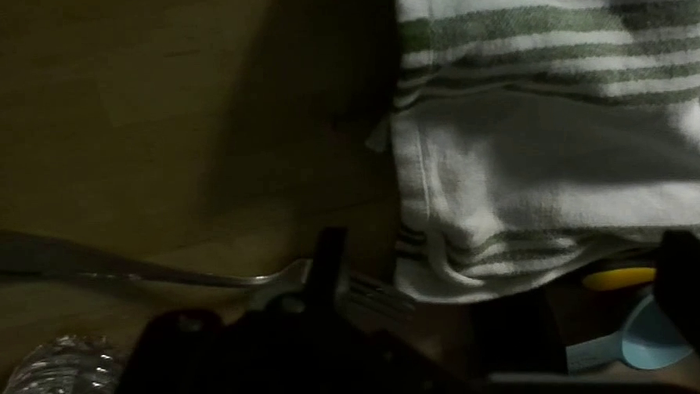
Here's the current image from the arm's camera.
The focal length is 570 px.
Query: From this vantage point, how far off is the towel at (553,149)?
Result: The towel at (553,149) sits about 28.7 centimetres away.
Query: Camera-wise, the light-blue scoop at (659,336) or the fork at (122,269), which is closer?
Result: The closer one is the fork.
Query: How far off is point (71,62) from whoever took this picture?
Result: Estimated at 24.7 centimetres.
Query: How far are the towel at (553,149) and the light-blue scoop at (659,336) from each other?
Result: Somewhere around 15.8 centimetres.
Query: From the camera, how far is point (113,313)?
Result: 30.7 centimetres.
